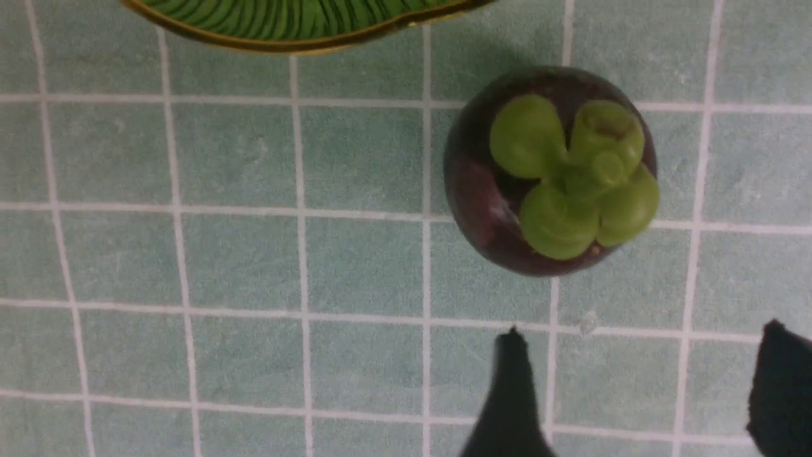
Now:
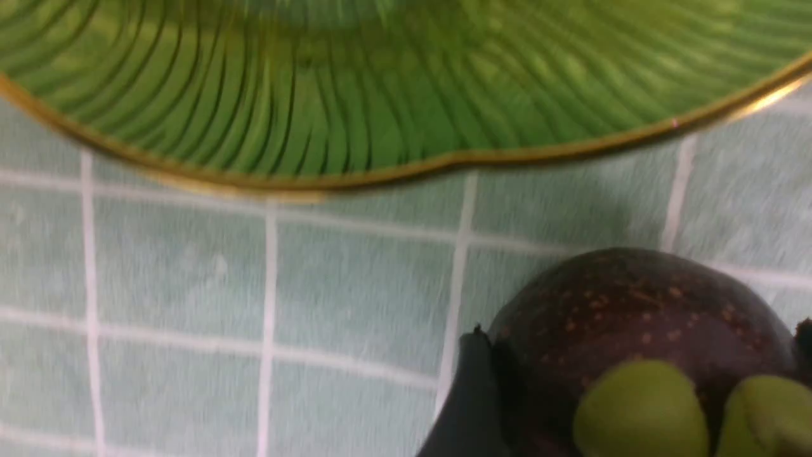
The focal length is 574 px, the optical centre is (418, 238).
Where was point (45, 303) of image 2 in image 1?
[141, 194]
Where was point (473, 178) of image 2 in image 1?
[431, 58]
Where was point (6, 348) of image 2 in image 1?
[114, 233]
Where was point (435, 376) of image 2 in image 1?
[419, 210]
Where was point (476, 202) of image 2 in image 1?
[435, 75]
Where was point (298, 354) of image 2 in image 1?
[323, 209]
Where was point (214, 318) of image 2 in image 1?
[261, 190]
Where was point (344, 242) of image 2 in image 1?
[346, 119]
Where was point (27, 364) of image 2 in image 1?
[130, 244]
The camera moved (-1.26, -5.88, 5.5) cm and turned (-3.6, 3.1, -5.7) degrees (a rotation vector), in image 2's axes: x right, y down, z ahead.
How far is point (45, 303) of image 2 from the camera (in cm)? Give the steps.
Same point in image 1: (141, 194)
Lens distortion: small
Corrected for the turn = (141, 194) rotated by (3.6, -3.1, 5.7) degrees = (107, 126)
Disparity in y = 126 - 303 = -177 px
Pixels from centre = 126 - 238 = -112 px
Depth = (focal length * move down - pixels from centre * move ahead) / disparity = (574 * (-5.88) - (-112) * 5.5) / (-177) = (-3375.12 - (-616)) / (-177) = -2759.12 / (-177) = 15.6 cm
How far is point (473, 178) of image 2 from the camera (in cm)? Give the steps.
Same point in image 1: (431, 58)
Lens distortion: small
Corrected for the turn = (431, 58) rotated by (3.6, -3.1, 5.7) degrees = (420, 18)
Disparity in y = 18 - 178 = -160 px
Pixels from centre = 18 - 238 = -220 px
Depth = (focal length * move down - pixels from centre * move ahead) / disparity = (574 * (-5.88) - (-220) * 5.5) / (-160) = (-3375.12 - (-1210)) / (-160) = -2165.12 / (-160) = 13.5 cm
